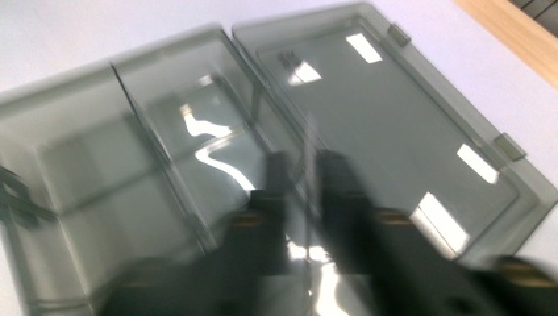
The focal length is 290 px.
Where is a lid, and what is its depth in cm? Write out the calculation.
Position in the image: (388, 112)
Endpoints: (287, 15), (521, 247)
Apparent span = √((521 − 287)² + (247 − 15)²) = 330 px
Physical span ≈ 23.3 cm
Depth = focal length × physical span ÷ apparent span = 290 × 23.3 ÷ 330 = 20.5 cm
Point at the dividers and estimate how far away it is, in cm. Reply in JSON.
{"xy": [150, 152], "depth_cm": 17.5}
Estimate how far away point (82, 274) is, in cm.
14.5
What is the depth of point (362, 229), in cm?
6.8
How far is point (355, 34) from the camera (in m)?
0.233
